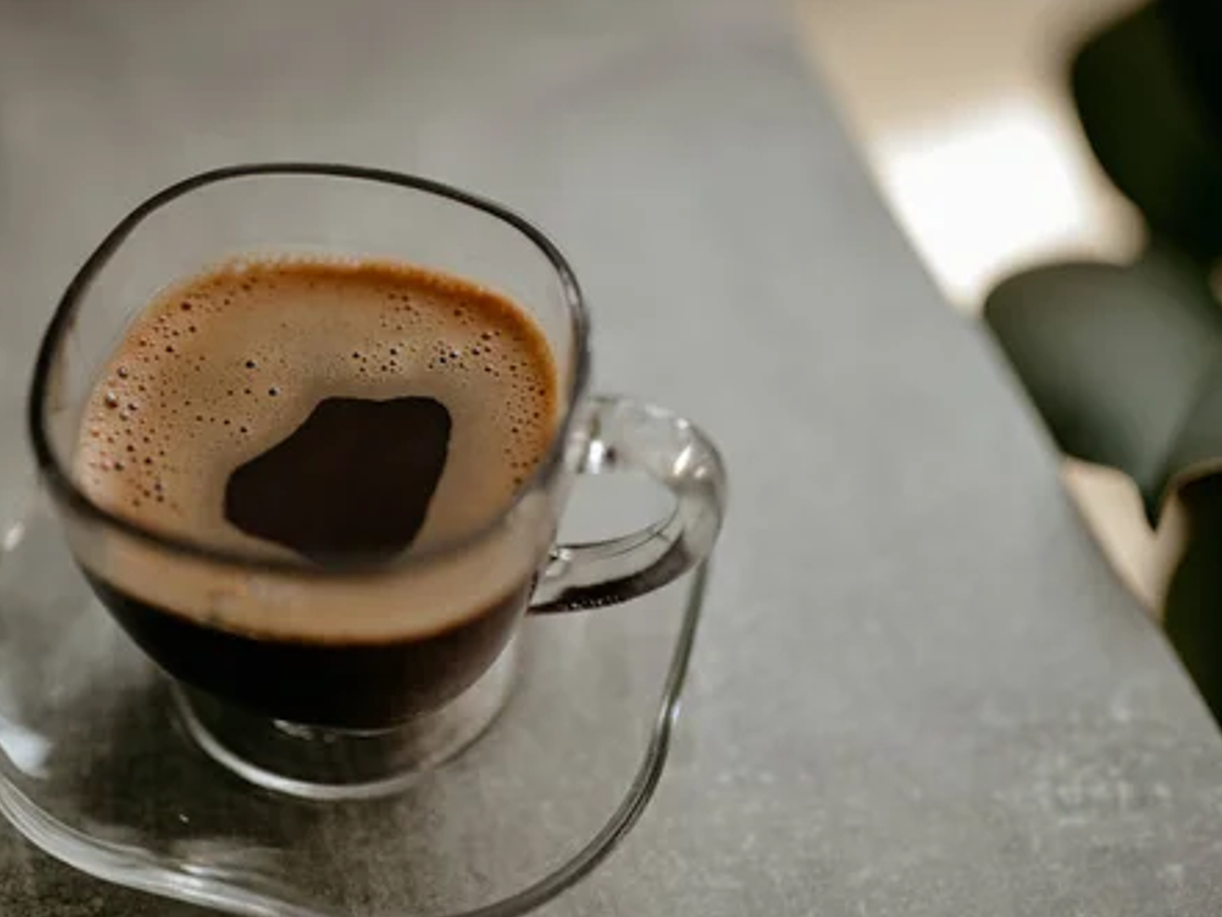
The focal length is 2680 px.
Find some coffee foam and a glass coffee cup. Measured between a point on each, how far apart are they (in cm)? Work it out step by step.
Coffee foam: pixel (272, 383), depth ≈ 40.0 cm
Glass coffee cup: pixel (297, 602), depth ≈ 36.2 cm
Difference in the image plane ≈ 3.1 cm
Depth difference = 40.0 − 36.2 = 3.8 cm
Straight-line distance = √(difference in the image plane² + depth difference²) = √(3.1² + 3.8²) = 4.9 cm
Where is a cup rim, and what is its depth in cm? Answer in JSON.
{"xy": [256, 561], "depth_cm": 35.6}
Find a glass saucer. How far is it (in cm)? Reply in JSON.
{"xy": [286, 849], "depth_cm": 39.7}
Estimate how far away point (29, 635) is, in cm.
42.4
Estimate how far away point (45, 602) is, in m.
0.429
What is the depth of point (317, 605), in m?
0.363
